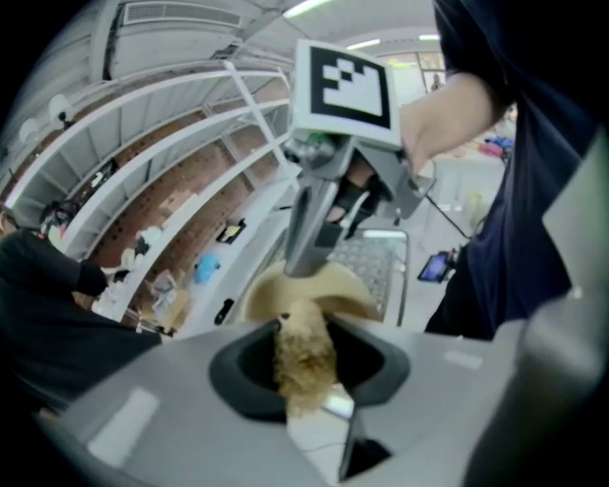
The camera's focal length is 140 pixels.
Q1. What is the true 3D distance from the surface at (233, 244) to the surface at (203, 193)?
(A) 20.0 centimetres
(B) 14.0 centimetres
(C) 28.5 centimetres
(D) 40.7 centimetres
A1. D

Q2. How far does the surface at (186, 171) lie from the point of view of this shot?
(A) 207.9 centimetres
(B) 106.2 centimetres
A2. B

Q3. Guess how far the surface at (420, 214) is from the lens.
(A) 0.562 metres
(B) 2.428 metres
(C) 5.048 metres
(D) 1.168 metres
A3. D

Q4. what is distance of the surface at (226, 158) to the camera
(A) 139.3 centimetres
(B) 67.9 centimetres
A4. A

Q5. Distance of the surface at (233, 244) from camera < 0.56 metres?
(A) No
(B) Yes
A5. A

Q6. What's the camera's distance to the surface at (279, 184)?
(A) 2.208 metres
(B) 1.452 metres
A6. B

